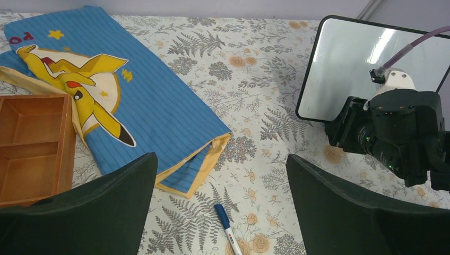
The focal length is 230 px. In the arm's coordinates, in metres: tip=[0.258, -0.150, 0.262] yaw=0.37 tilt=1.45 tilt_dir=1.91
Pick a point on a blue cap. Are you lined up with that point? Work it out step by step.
Blue cap: pixel (217, 206)
Going straight down, the gripper lands at: (191, 227)
Error right in the image ≈ 0.041 m
Error up in the image ≈ 0.031 m
Image right, in the arm's axes = (cos(yaw), sin(yaw)) = (cos(0.37), sin(0.37)) = (0.932, 0.362)
Image up, in the arm's axes = (-sin(yaw), cos(yaw)) = (-0.362, 0.932)
Move = error right * image right + error up * image up = 0.041 * (0.932, 0.362) + 0.031 * (-0.362, 0.932) = (0.027, 0.044) m
New position = tip + move = (0.258, -0.150) + (0.027, 0.044) = (0.285, -0.106) m
Length of the move = sqrt(0.027^2 + 0.044^2) = 0.052 m
Lined up (within 0.02 m)? 0.052 >= 0.02, so no
